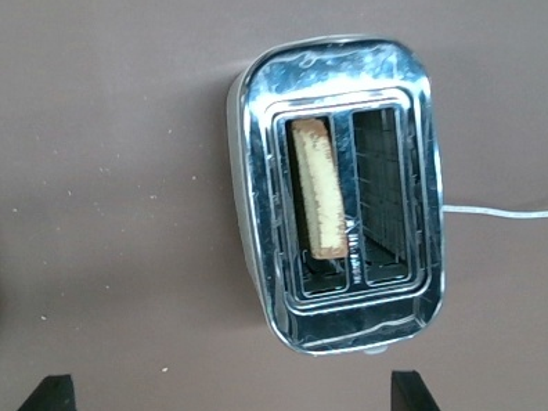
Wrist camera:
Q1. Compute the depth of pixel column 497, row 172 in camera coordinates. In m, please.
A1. 0.618 m

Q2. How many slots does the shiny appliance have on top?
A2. It has two slots.

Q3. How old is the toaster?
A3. The photo can't show the toaster's age, so I can't tell.

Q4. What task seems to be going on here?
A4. Toasting bread

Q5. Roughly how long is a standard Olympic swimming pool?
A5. An Olympic swimming pool is 50 metres long.

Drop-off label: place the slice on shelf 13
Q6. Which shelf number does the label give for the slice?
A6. Shelf 13

